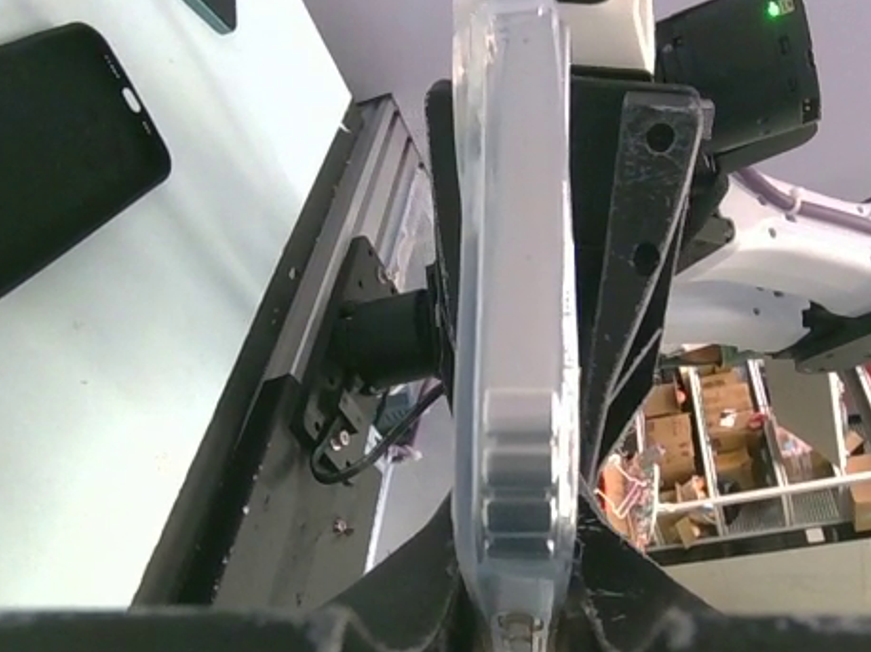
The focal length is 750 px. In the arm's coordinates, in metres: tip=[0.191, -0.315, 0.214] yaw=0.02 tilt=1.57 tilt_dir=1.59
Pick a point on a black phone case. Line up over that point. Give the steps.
Black phone case: pixel (40, 143)
Where the gripper would land: left of the image
Offset right in the image ≈ -0.026 m (measured parallel to the ground, though from here the point appears right of the landing spot)
Offset up in the image ≈ 0.192 m
Image right, in the arm's axes = (cos(yaw), sin(yaw)) = (cos(0.02), sin(0.02)) = (1.000, 0.020)
Image up, in the arm's axes = (-sin(yaw), cos(yaw)) = (-0.020, 1.000)
Move = offset right × image right + offset up × image up = -0.026 × (1.000, 0.020) + 0.192 × (-0.020, 1.000) = (-0.030, 0.191) m
Target = tip + move = (0.191, -0.315) + (-0.030, 0.191) = (0.161, -0.124) m
Length of the move = √((-0.030)² + 0.191²) = 0.193 m
Lined up before the move (within 0.02 m)? 0.193 ≥ 0.02, so no
